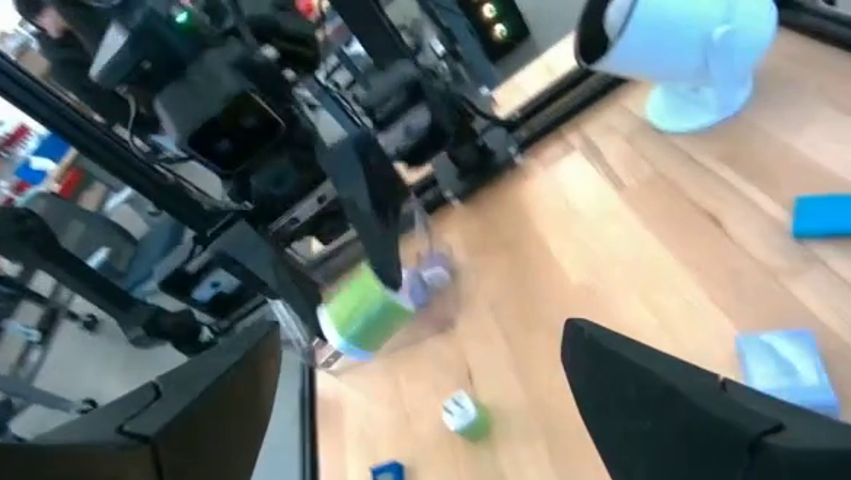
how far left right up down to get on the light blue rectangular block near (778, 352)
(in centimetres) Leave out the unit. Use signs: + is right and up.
(27.8, -12.8)
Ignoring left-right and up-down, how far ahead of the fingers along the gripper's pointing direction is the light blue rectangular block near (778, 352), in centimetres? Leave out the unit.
20.0
